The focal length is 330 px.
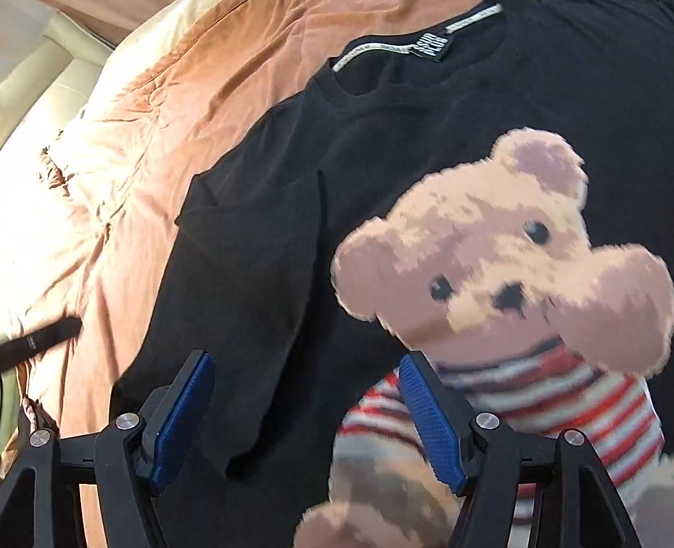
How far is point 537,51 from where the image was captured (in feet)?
0.498

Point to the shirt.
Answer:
[604,97]

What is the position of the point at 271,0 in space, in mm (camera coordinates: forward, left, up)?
(414, 94, 438)

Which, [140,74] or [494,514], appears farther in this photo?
[140,74]

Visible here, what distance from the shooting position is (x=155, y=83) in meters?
0.551

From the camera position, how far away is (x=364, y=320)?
5.81 inches

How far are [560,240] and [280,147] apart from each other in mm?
202

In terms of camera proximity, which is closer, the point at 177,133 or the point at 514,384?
the point at 514,384

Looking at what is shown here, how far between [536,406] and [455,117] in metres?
0.147

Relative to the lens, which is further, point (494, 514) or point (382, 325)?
point (382, 325)

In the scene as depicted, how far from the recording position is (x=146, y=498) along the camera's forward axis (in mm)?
50

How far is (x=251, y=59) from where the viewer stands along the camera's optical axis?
14.64 inches

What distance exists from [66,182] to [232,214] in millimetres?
645

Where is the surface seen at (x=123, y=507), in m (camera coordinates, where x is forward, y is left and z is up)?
(0.042, 0.037, -0.042)

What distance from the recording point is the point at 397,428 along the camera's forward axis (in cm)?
10.7

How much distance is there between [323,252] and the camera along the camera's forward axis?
175 millimetres

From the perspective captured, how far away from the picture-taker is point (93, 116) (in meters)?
0.596

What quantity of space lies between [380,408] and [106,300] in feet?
1.194

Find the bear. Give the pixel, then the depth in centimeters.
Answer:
(497,258), 12.6 centimeters
